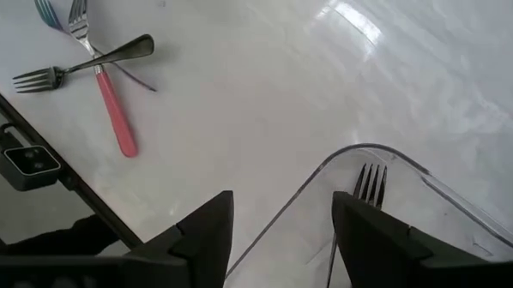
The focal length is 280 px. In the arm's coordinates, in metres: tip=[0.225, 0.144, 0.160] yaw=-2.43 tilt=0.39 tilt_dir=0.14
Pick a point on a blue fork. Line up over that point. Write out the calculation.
Blue fork: pixel (55, 24)
Where the gripper would land: (326, 154)
Error right in the image ≈ -0.309 m
Error up in the image ≈ 0.137 m
Image right, in the arm's axes = (cos(yaw), sin(yaw)) = (cos(-2.43), sin(-2.43)) = (-0.757, -0.653)
Image up, in the arm's axes = (-sin(yaw), cos(yaw)) = (0.653, -0.757)
Move = error right × image right + error up × image up = -0.309 × (-0.757, -0.653) + 0.137 × (0.653, -0.757) = (0.323, 0.098) m
Goal = tip + move = (0.225, 0.144) + (0.323, 0.098) = (0.548, 0.242) m
Distance to move = √(0.323² + 0.098²) = 0.338 m
Lined up before moving (within 0.02 m)? 0.338 ≥ 0.02, so no
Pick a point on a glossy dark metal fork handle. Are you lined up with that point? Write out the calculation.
Glossy dark metal fork handle: pixel (137, 48)
Where the gripper would land: (326, 154)
Error right in the image ≈ -0.187 m
Error up in the image ≈ 0.100 m
Image right, in the arm's axes = (cos(yaw), sin(yaw)) = (cos(-2.43), sin(-2.43)) = (-0.757, -0.653)
Image up, in the arm's axes = (-sin(yaw), cos(yaw)) = (0.653, -0.757)
Move = error right × image right + error up × image up = -0.187 × (-0.757, -0.653) + 0.100 × (0.653, -0.757) = (0.207, 0.046) m
Goal = tip + move = (0.225, 0.144) + (0.207, 0.046) = (0.432, 0.190) m
Distance to move = √(0.207² + 0.046²) = 0.212 m
Lined up (within 0.02 m)? 0.212 ≥ 0.02, so no
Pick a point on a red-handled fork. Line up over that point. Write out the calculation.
Red-handled fork: pixel (78, 24)
Where the gripper would land: (326, 154)
Error right in the image ≈ -0.275 m
Error up in the image ≈ 0.134 m
Image right, in the arm's axes = (cos(yaw), sin(yaw)) = (cos(-2.43), sin(-2.43)) = (-0.757, -0.653)
Image up, in the arm's axes = (-sin(yaw), cos(yaw)) = (0.653, -0.757)
Move = error right × image right + error up × image up = -0.275 × (-0.757, -0.653) + 0.134 × (0.653, -0.757) = (0.296, 0.078) m
Goal = tip + move = (0.225, 0.144) + (0.296, 0.078) = (0.521, 0.222) m
Distance to move = √(0.296² + 0.078²) = 0.306 m
Lined up before moving (within 0.02 m)? 0.306 ≥ 0.02, so no
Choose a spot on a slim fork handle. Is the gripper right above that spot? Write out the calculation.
Slim fork handle: pixel (120, 124)
Where the gripper would land: (326, 154)
Error right in the image ≈ -0.225 m
Error up in the image ≈ 0.022 m
Image right, in the arm's axes = (cos(yaw), sin(yaw)) = (cos(-2.43), sin(-2.43)) = (-0.757, -0.653)
Image up, in the arm's axes = (-sin(yaw), cos(yaw)) = (0.653, -0.757)
Move = error right × image right + error up × image up = -0.225 × (-0.757, -0.653) + 0.022 × (0.653, -0.757) = (0.185, 0.130) m
Goal = tip + move = (0.225, 0.144) + (0.185, 0.130) = (0.410, 0.274) m
Distance to move = √(0.185² + 0.130²) = 0.226 m
Lined up (within 0.02 m)? 0.226 ≥ 0.02, so no
